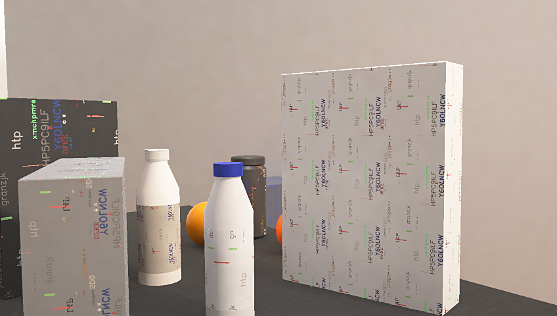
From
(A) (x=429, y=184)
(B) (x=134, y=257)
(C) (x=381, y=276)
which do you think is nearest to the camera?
(A) (x=429, y=184)

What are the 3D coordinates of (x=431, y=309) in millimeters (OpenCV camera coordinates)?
(159, 158, 533)

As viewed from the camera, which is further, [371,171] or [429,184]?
[371,171]

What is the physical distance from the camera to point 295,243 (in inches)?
25.06

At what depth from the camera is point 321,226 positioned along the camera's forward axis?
0.612 metres

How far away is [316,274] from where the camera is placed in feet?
2.035

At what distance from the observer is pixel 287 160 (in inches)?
25.09

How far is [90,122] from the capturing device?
0.662 metres

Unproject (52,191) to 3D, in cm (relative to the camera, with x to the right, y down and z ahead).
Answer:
(-14.8, 2.2, 33.5)

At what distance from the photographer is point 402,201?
545 millimetres

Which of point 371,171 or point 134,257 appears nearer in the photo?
point 371,171

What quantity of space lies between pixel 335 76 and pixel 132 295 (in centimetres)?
34.7

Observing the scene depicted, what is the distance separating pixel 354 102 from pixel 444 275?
0.207m

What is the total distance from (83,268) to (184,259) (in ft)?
1.377

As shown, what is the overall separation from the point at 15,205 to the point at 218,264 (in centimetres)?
26.3

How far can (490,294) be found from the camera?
0.591m

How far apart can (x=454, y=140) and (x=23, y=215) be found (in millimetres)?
407

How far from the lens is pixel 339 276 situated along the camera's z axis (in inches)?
23.61

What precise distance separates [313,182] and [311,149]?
0.039 metres

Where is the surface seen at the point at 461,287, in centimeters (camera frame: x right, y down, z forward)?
(22.1, 15.6, 61.8)

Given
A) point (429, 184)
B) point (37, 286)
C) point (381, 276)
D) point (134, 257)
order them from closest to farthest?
point (37, 286), point (429, 184), point (381, 276), point (134, 257)

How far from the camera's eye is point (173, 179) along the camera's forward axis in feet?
2.120
